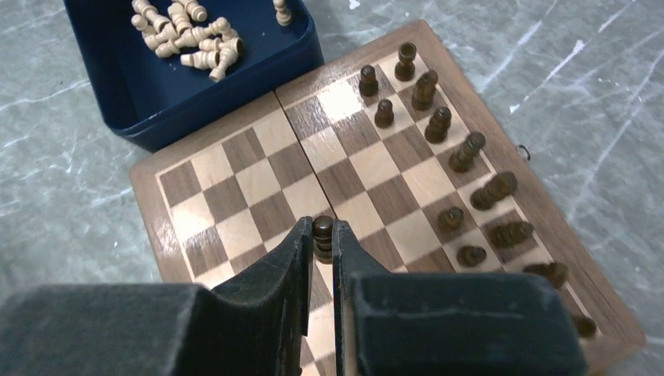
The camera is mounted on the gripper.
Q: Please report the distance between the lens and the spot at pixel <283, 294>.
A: Roughly 7.5 centimeters.
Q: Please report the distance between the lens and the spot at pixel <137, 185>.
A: Roughly 28.5 centimeters.
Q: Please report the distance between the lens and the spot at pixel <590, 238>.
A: Roughly 25.6 centimeters.
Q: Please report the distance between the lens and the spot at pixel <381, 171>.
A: Roughly 26.2 centimeters.
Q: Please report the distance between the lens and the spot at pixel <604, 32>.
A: Roughly 29.5 centimeters.
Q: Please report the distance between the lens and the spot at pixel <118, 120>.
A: Roughly 28.4 centimeters.
